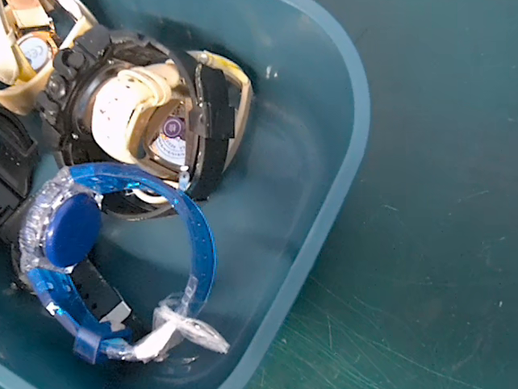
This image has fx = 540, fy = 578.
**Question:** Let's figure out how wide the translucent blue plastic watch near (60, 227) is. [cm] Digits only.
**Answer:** 7.6

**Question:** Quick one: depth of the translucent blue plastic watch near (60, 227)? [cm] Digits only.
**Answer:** 21.2

